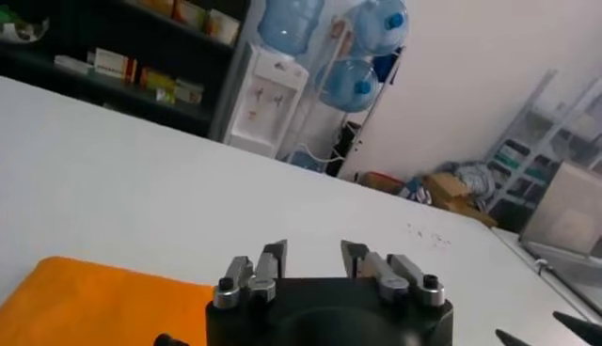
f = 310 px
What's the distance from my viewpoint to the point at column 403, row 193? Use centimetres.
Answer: It's roughly 231.2 cm from the lens.
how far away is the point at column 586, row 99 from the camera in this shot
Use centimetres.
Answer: 231.4 cm.
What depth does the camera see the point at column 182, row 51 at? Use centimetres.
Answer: I'd say 163.0 cm.
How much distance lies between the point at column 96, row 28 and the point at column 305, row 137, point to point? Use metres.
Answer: Roughly 1.272 m.
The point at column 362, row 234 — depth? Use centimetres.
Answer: 54.9 cm.
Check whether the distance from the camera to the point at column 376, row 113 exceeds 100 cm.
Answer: yes
